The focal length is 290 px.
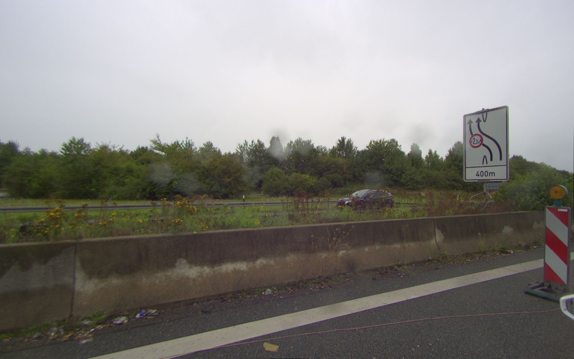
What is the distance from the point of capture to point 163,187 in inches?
1256

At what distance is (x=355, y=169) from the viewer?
6246cm

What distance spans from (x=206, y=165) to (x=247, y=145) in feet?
114

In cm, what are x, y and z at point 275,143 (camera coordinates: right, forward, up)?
(-327, 6865, 849)

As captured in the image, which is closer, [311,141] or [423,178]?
[423,178]

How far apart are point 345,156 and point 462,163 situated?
2289 inches

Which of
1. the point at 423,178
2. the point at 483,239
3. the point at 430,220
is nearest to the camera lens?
the point at 430,220

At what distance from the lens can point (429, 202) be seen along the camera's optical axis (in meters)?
7.76

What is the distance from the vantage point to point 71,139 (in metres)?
35.6

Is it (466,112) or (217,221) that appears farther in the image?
(466,112)

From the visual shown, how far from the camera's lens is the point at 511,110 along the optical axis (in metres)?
8.09

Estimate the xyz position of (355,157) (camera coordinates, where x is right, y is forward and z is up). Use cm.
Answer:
(1423, 6318, 502)

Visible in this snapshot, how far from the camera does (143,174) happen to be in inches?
1276

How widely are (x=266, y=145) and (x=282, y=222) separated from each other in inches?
2491

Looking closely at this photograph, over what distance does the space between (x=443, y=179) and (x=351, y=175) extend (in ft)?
61.9

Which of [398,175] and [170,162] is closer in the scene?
[170,162]

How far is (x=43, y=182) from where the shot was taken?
1487 inches

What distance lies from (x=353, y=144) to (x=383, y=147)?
28.2 feet

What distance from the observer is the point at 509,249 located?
6685mm

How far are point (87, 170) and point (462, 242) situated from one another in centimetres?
4172

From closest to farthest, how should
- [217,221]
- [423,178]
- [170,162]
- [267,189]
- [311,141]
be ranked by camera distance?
[217,221] < [170,162] < [267,189] < [423,178] < [311,141]

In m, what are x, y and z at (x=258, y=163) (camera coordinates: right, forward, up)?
(-6.94, 66.46, 3.89)

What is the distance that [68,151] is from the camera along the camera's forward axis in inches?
1380
